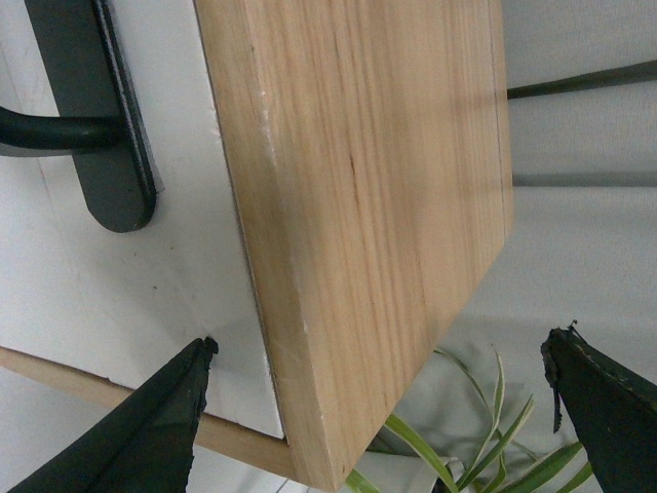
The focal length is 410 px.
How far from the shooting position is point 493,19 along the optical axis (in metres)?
0.246

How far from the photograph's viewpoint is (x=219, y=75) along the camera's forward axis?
7.3 centimetres

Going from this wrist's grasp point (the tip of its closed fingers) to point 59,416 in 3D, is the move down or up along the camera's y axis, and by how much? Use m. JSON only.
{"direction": "down", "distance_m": 0.071}

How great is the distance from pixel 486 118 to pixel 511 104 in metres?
0.111

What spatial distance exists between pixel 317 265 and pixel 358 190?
0.98 inches

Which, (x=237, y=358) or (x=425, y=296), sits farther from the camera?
(x=425, y=296)

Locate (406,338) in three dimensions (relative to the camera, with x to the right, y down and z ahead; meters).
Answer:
(0.023, 0.026, 0.122)

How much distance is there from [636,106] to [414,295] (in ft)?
0.827

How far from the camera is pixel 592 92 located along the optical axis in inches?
11.09

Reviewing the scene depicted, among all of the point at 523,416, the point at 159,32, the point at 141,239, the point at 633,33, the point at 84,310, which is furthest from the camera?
the point at 523,416

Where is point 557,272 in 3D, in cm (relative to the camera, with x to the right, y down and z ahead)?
(19.2, 1.8, 34.1)

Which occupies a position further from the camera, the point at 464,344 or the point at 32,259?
the point at 464,344

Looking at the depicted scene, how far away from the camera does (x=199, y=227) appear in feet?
0.287

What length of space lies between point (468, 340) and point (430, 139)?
30.8 centimetres

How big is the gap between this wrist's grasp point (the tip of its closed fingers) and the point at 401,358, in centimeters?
2.5

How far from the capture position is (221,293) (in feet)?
0.294

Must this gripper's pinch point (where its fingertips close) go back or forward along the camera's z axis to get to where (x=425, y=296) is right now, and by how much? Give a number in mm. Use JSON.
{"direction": "forward", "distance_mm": 36}

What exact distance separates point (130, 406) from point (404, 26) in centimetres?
12.5

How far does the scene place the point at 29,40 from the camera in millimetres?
103

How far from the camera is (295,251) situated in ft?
0.255

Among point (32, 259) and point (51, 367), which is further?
point (51, 367)

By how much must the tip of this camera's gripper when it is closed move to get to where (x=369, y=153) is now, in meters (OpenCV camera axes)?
(0.002, -0.047, 0.003)

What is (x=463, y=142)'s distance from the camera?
180 mm

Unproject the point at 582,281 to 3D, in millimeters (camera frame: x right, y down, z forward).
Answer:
(208, 25, 332)

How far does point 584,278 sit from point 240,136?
13.52 inches

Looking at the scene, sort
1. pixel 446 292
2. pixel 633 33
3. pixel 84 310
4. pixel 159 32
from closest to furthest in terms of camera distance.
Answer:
pixel 159 32, pixel 84 310, pixel 446 292, pixel 633 33

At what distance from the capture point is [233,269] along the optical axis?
0.280 feet
